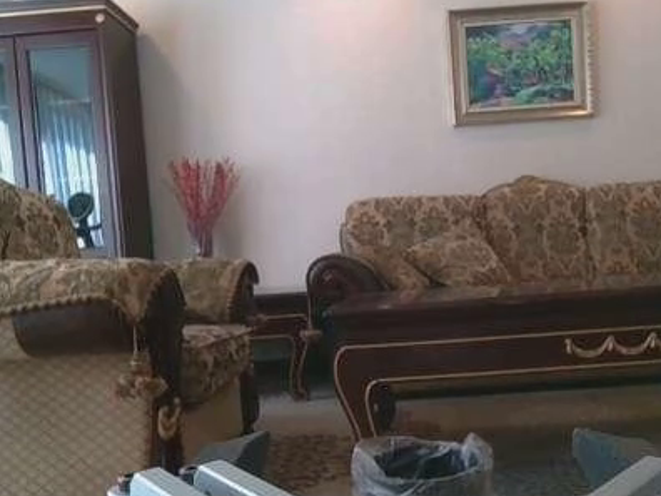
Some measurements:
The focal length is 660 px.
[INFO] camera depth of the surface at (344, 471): 1.9 metres
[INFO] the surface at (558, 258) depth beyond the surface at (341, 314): 1.6 metres
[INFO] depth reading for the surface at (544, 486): 1.6 metres
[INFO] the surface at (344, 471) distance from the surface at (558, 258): 1.9 metres
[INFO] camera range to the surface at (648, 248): 3.2 metres
